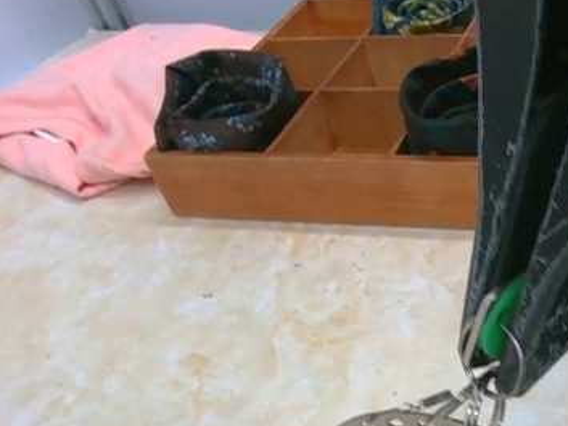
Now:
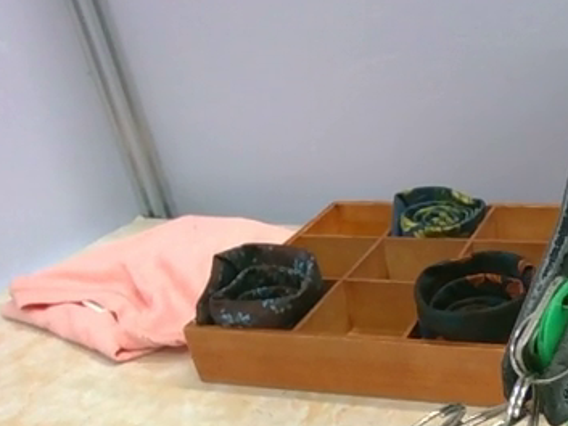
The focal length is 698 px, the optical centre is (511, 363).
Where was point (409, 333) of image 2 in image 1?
[397, 149]
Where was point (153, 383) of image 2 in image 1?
[123, 220]
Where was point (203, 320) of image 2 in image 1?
[164, 145]
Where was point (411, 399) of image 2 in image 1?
[406, 226]
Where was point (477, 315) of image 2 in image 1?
[472, 123]
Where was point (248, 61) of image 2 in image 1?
out of view
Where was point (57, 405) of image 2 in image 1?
[22, 250]
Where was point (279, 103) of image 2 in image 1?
out of view
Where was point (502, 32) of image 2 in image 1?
out of view
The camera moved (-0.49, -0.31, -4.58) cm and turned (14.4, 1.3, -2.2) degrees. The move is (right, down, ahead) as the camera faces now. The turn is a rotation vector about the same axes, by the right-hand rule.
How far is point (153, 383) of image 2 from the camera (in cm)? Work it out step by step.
In image 1: (123, 220)
Lens distortion: small
With the camera's turn undone = (123, 220) rotated by (-14.4, -1.3, 2.2) degrees = (113, 382)
Parallax in x = 113 − 153 = -40 px
Pixels from centre = 113 − 511 = -398 px
Depth = (focal length × move right − pixels from centre × move ahead) / parallax = (698 × (-0.49) − (-398) × (-4.58)) / (-40) = (-342.02 − 1822.84) / (-40) = -2164.86 / (-40) = 54.1 cm
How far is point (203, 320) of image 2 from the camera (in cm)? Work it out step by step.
In image 1: (164, 145)
Lens distortion: small
With the camera's turn undone = (164, 145) rotated by (-14.4, -1.3, 2.2) degrees = (166, 313)
Parallax in x = 166 − 203 = -37 px
Pixels from centre = 166 − 511 = -345 px
Depth = (focal length × move right − pixels from centre × move ahead) / parallax = (698 × (-0.49) − (-345) × (-4.58)) / (-37) = (-342.02 − 1580.1) / (-37) = -1922.12 / (-37) = 51.9 cm
